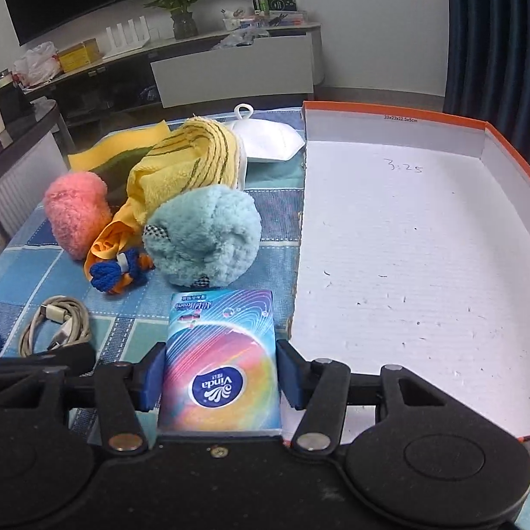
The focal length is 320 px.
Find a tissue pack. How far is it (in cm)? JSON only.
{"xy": [221, 367], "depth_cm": 12.0}
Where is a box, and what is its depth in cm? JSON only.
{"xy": [84, 54], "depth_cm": 123.3}
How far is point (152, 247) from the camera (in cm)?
20.3
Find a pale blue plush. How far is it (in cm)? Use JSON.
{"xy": [201, 239], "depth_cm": 18.2}
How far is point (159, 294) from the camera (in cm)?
22.4
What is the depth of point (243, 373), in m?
0.117
